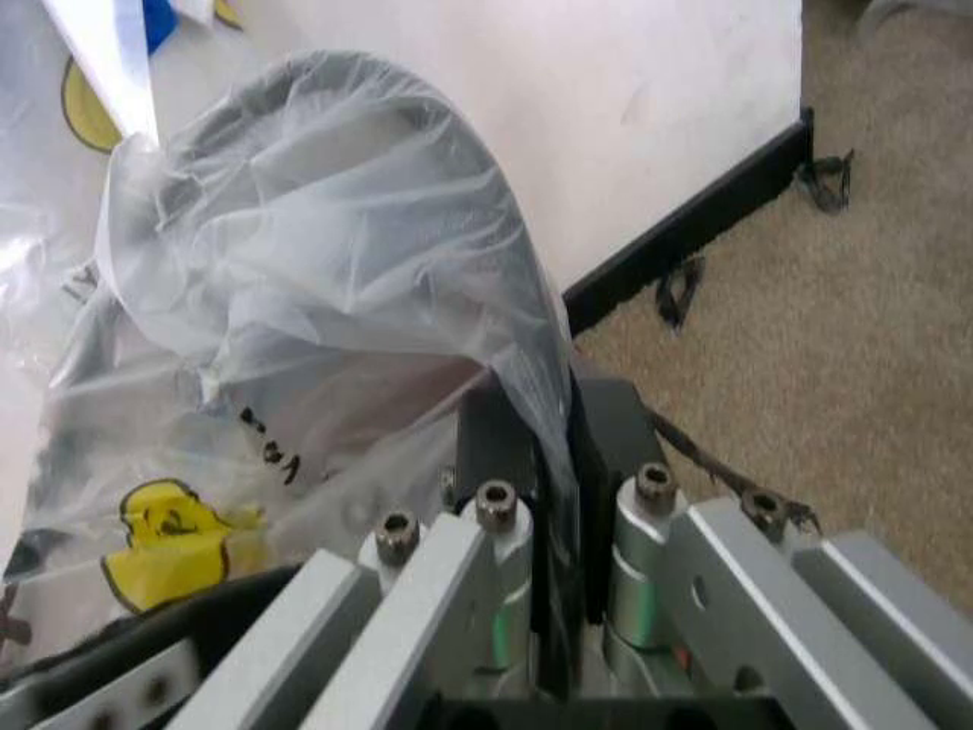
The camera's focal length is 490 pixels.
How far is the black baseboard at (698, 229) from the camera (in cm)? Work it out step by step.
Actual size ≈ 4.7 cm
Edge pixels: (681, 207), (708, 242)
Size in the image = sqrt((708 - 681)^2 + (242 - 207)^2) = 44 px
Depth = focal length * actual size / size in the image = 490 * 4.7 / 44 = 52.3 cm
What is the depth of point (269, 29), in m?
0.342
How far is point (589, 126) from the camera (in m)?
0.450
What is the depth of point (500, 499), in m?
0.086
